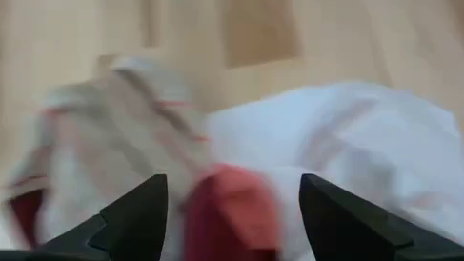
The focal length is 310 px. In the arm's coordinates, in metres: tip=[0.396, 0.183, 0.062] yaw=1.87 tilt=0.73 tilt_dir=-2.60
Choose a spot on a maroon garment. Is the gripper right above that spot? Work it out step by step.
Maroon garment: pixel (227, 205)
Going straight down, the gripper lands at: (243, 203)
Offset right in the image ≈ -0.008 m
Offset up in the image ≈ -0.001 m
Image right, in the arm's axes = (cos(yaw), sin(yaw)) = (cos(1.87), sin(1.87)) = (-0.295, 0.956)
Image up, in the arm's axes = (-sin(yaw), cos(yaw)) = (-0.956, -0.295)
Move = offset right × image right + offset up × image up = -0.008 × (-0.295, 0.956) + (-0.001) × (-0.956, -0.295) = (0.003, -0.007) m
New position = tip + move = (0.396, 0.183) + (0.003, -0.007) = (0.399, 0.176) m
Distance to move = √(0.003² + (-0.007)²) = 0.008 m
Lined up (within 0.02 m)? 0.008 < 0.02, so yes
